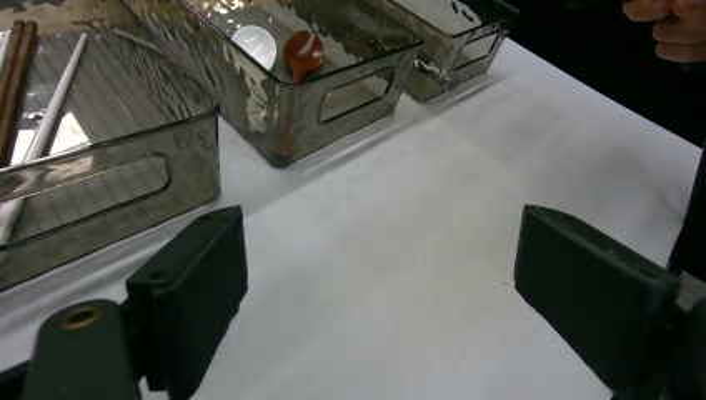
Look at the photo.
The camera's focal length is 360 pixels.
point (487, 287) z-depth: 25.7 centimeters.
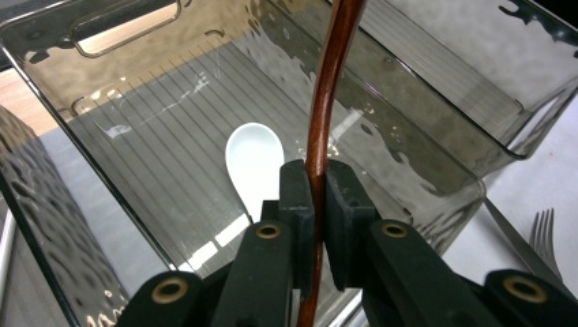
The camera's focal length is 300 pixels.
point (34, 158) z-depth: 19.0 centimeters.
